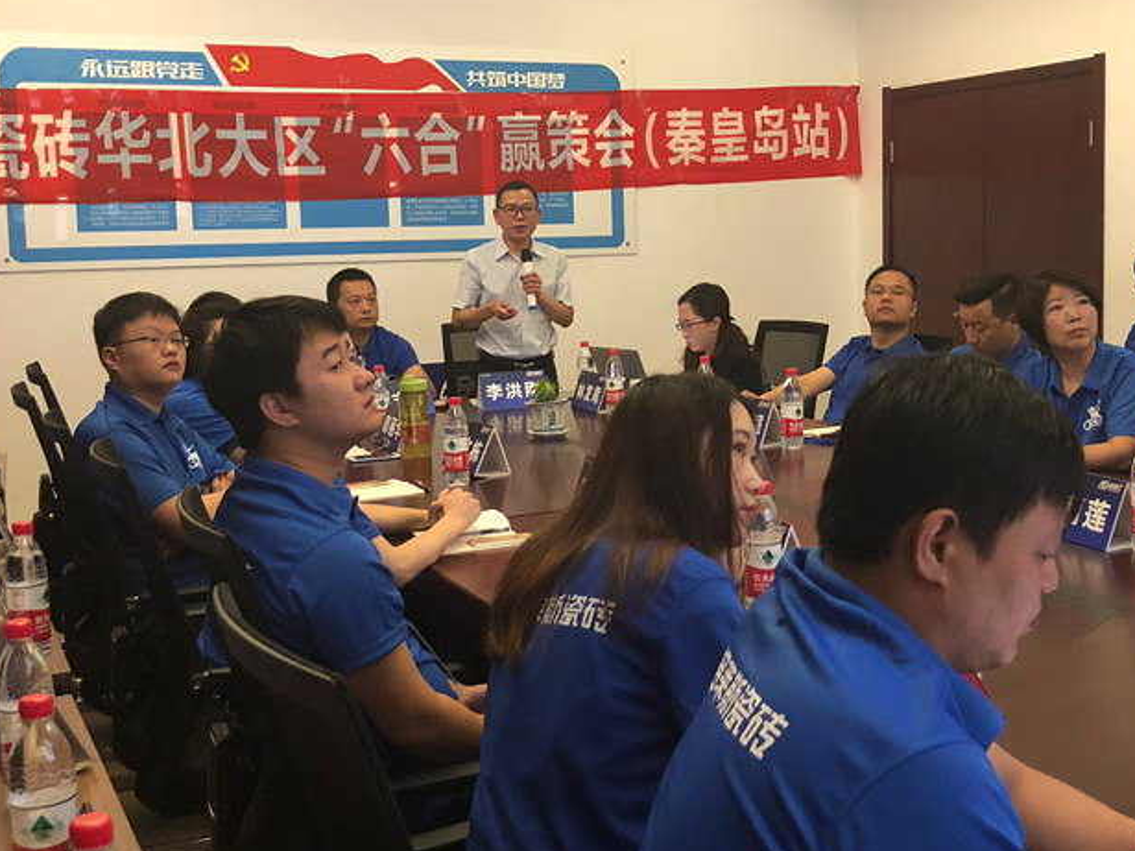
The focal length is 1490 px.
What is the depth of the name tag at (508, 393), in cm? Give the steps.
Opposite edges: (478, 379), (544, 376)
Physical span ≈ 24.7 cm
Span in pixels = √((544 − 478)² + (379 − 376)²) = 66 px
Distance from the camera = focal length × physical span ÷ span in pixels = 1490 × 24.7 ÷ 66 = 557.6 cm
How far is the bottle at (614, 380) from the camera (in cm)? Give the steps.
Opposite edges: (615, 348), (615, 407)
Physical span ≈ 21.0 cm
Span in pixels = 407 − 348 = 59 px
Distance from the camera = focal length × physical span ÷ span in pixels = 1490 × 21.0 ÷ 59 = 530.3 cm
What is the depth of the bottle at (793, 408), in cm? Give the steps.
Opposite edges: (791, 368), (791, 449)
Physical span ≈ 24.1 cm
Span in pixels = 449 − 368 = 81 px
Distance from the camera = focal length × physical span ÷ span in pixels = 1490 × 24.1 ÷ 81 = 443.3 cm
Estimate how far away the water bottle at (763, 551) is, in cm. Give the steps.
Opposite edges: (770, 485), (745, 605)
Physical span ≈ 20.2 cm
Span in pixels = √((770 − 745)² + (605 − 485)²) = 123 px
Distance from the camera = focal length × physical span ÷ span in pixels = 1490 × 20.2 ÷ 123 = 244.7 cm
